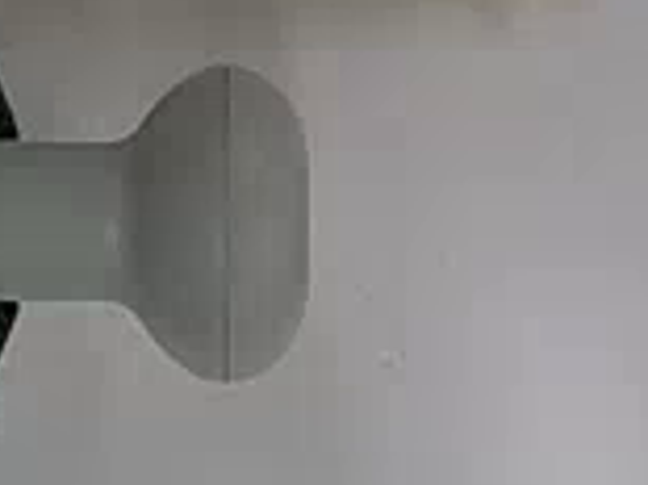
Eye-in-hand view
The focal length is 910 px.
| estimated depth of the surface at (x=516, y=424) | 34 centimeters |
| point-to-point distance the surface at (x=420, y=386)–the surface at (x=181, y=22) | 15 centimeters |
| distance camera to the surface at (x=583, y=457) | 35 centimeters |
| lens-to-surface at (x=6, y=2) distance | 28 centimeters |
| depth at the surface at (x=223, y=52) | 30 centimeters |
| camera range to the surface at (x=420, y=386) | 33 centimeters |
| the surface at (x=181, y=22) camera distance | 30 centimeters |
